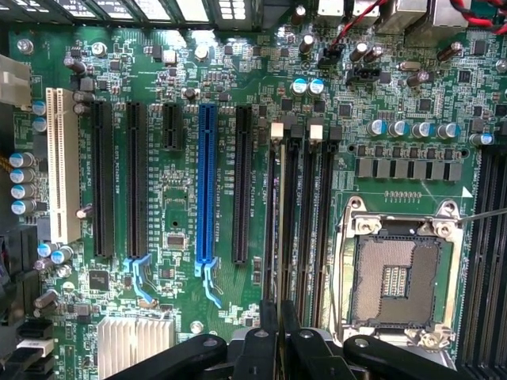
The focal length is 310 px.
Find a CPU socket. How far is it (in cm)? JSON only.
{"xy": [398, 278], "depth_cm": 19.0}
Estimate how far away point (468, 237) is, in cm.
18.8
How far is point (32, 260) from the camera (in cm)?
18.5
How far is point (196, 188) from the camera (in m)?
0.186
